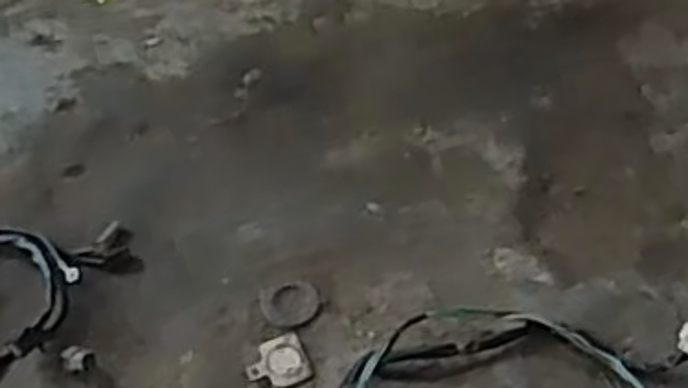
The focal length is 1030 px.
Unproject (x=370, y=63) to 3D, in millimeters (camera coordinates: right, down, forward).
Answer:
(32, -149, 1185)

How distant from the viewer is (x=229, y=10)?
1250 millimetres

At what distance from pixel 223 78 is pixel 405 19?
230 millimetres

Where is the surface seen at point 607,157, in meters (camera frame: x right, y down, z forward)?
(0.287, -0.040, 1.092)

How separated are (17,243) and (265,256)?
0.765 ft

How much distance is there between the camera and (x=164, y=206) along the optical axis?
1.070 meters

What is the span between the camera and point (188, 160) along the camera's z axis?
1.106 m

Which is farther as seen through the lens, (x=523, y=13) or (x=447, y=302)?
(x=523, y=13)

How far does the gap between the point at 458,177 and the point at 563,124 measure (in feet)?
0.476

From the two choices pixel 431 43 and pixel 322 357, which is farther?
pixel 431 43

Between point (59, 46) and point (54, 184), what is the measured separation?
193mm

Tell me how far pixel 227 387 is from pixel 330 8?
508mm

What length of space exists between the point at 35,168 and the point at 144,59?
7.08 inches

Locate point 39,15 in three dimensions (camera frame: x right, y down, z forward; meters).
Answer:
(-0.346, -0.204, 1.233)

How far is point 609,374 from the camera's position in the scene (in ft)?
3.008

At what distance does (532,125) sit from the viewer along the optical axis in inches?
43.96

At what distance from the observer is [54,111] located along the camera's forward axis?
1.145 meters

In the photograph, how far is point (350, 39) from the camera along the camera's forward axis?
1214 mm

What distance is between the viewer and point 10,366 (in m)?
0.959

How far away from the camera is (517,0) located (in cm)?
124.4
